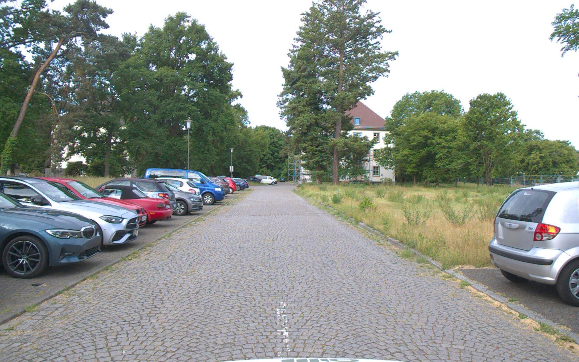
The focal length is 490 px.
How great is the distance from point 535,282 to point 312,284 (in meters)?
3.37

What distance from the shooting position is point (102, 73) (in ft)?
203

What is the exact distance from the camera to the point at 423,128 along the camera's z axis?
7407 cm

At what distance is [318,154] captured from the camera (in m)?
69.5

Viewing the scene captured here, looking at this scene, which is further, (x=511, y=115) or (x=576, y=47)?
(x=511, y=115)

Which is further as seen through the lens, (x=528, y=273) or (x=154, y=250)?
(x=154, y=250)

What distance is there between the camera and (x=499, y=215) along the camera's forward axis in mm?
7435

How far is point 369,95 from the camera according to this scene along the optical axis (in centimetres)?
6622

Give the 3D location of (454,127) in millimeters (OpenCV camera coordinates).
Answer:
(23333, -7001, 70810)

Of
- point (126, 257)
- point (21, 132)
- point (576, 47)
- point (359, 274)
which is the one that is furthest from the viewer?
point (21, 132)

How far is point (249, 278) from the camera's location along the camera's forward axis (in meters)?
7.44

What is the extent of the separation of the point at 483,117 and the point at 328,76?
21.6 metres

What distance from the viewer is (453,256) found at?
9.14 metres

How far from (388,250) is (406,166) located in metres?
65.2

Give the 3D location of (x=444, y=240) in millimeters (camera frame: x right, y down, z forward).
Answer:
(3212, 1270, 10438)

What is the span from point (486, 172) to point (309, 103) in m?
25.6

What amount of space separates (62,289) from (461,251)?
691 centimetres

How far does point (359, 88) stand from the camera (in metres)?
67.7

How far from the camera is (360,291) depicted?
21.7 feet

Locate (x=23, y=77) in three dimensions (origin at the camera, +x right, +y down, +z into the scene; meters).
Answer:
(-31.35, -11.13, 56.36)

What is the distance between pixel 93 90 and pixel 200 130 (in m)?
29.0

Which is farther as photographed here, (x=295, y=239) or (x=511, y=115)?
(x=511, y=115)

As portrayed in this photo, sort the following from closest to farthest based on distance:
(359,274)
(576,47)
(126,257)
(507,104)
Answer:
1. (359,274)
2. (126,257)
3. (576,47)
4. (507,104)
